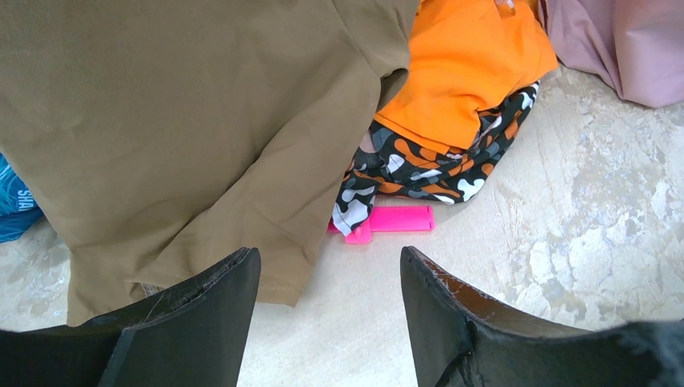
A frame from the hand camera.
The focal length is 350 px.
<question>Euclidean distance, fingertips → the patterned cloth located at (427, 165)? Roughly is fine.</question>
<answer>About 22 cm.</answer>
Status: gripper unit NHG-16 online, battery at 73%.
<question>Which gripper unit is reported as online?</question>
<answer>NHG-16</answer>
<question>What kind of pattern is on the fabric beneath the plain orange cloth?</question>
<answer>Rounded blobs in white, orange and grey on black</answer>
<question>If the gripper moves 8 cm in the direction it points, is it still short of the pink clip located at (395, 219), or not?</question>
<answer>Yes.</answer>
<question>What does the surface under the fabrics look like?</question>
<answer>Pale, mottled, stone-like surface</answer>
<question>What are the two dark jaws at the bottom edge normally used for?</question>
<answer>Gripping and picking up objects</answer>
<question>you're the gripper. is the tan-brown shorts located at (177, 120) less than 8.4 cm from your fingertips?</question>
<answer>No.</answer>
